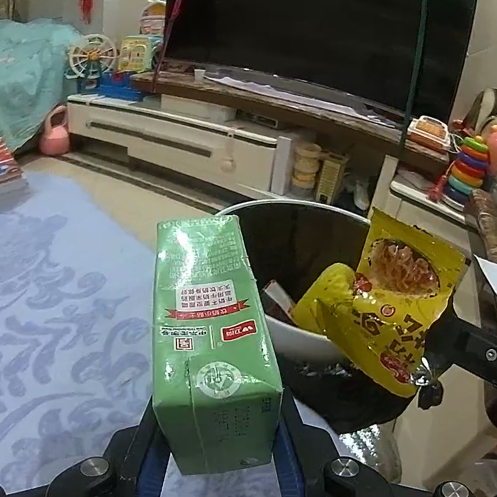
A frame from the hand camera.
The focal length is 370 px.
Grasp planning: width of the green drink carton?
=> ~3.0 cm
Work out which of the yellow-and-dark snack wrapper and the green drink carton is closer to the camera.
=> the green drink carton
